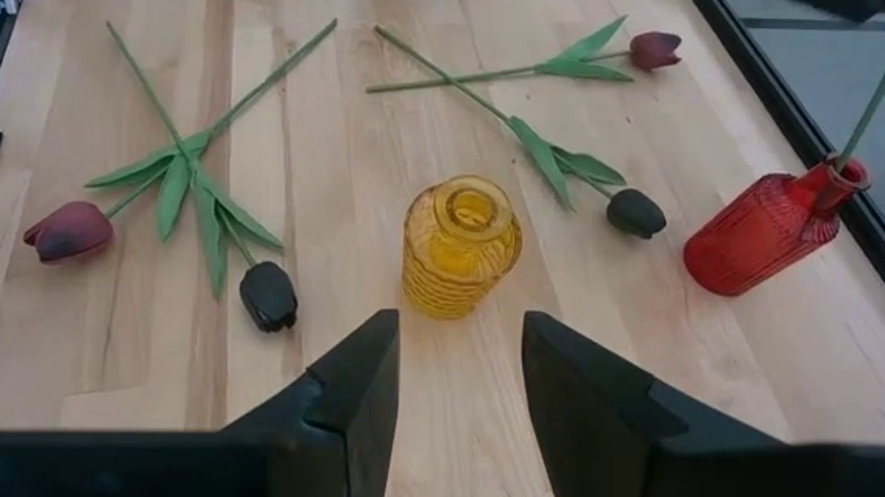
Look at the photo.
If the next step is grabbing the red vase seen at <779, 222>, which way, left or right in the camera image, should the gripper head?
Answer: right
Drawing a vertical divider line midway between the red vase seen at <779, 222> and the yellow vase seen at <461, 223>, which side of it is the yellow vase seen at <461, 223> on, right or left?
Answer: left
